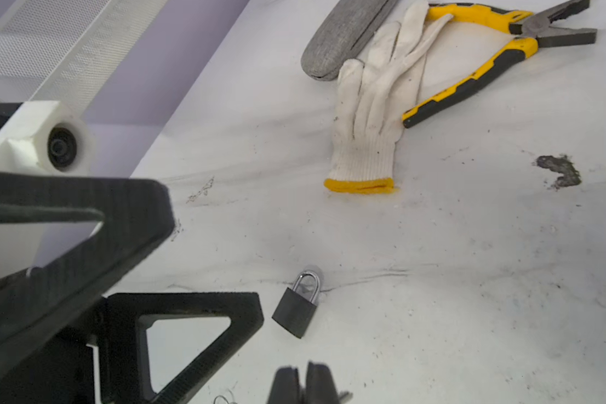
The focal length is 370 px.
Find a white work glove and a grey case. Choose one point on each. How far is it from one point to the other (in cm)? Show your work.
White work glove: at (380, 83), depth ~ 36.8 cm
Grey case: at (358, 14), depth ~ 41.8 cm
Gap across the image ~ 8.5 cm
Depth gap = 41.8 - 36.8 = 5.0 cm
Straight-line distance = sqrt(gap across the image**2 + depth gap**2) = sqrt(8.5**2 + 5.0**2) = 9.9 cm
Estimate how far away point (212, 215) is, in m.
0.437
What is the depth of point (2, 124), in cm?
15.9
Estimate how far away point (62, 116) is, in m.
0.173
